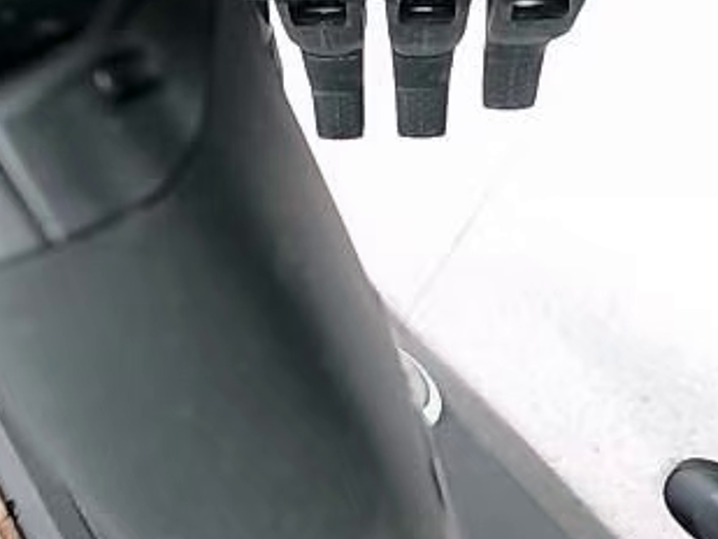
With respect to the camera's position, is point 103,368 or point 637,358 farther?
point 637,358

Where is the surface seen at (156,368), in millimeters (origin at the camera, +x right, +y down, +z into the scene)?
(-18, 9, 62)

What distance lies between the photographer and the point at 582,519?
641 mm

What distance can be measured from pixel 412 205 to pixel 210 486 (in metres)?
0.646

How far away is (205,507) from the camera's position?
7.1 cm

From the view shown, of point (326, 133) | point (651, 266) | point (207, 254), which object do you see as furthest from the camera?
point (651, 266)

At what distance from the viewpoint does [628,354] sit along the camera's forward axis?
60.4 cm

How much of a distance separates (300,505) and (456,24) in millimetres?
93

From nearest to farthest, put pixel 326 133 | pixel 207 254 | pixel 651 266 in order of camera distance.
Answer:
pixel 207 254, pixel 326 133, pixel 651 266

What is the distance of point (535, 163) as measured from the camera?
63.0cm

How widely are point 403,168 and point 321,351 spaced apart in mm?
651

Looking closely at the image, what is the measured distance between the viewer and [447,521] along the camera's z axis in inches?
3.82

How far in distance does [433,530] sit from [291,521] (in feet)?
0.076

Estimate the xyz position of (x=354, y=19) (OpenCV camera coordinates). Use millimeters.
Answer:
(-1, -47, 126)

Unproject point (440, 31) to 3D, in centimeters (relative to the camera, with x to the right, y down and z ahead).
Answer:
(1.6, -4.7, 13.2)

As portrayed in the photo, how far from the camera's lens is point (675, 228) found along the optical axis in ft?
1.878

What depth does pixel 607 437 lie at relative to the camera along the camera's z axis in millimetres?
621

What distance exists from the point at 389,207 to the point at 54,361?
2.197ft

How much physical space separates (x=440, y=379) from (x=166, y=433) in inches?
25.79

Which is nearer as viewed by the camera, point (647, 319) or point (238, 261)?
point (238, 261)

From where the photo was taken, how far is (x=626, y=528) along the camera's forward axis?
620mm

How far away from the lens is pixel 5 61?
5.4 cm

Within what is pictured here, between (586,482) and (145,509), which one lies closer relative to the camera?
(145,509)
